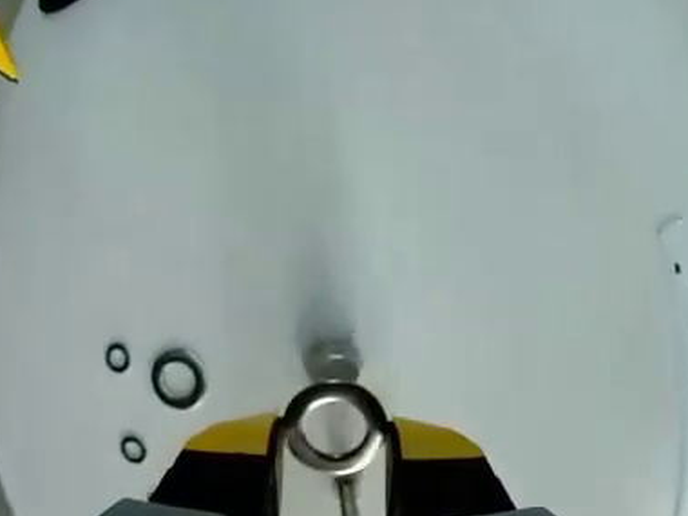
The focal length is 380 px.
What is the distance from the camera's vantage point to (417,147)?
23.7 cm

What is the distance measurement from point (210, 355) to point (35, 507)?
0.21 meters

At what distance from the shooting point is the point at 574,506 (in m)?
0.20

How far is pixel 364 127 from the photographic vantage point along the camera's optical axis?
237 millimetres

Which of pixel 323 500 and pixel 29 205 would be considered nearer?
pixel 323 500

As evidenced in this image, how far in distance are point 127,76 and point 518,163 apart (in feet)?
0.97

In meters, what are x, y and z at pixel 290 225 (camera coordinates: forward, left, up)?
(0.223, 0.031, 0.019)

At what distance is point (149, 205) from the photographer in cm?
22.0

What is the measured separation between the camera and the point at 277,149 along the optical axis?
23.1 cm

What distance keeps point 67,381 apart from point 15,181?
0.540ft

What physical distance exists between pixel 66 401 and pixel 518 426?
29.3 centimetres

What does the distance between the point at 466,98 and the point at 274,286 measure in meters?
0.18

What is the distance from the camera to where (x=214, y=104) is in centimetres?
23.6

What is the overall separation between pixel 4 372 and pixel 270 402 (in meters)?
0.21

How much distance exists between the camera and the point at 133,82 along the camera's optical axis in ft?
0.78

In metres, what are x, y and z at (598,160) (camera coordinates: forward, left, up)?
(0.246, -0.200, 0.075)

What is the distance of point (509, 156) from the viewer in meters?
0.24

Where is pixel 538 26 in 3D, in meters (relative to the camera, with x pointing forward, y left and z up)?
(0.270, -0.180, 0.207)

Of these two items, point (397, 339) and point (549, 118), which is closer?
point (397, 339)

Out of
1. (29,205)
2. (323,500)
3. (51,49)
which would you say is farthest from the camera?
(51,49)

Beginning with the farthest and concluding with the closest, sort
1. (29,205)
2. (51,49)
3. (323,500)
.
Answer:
(51,49)
(29,205)
(323,500)

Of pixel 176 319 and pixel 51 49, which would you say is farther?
pixel 51 49

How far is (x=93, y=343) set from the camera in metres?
0.20
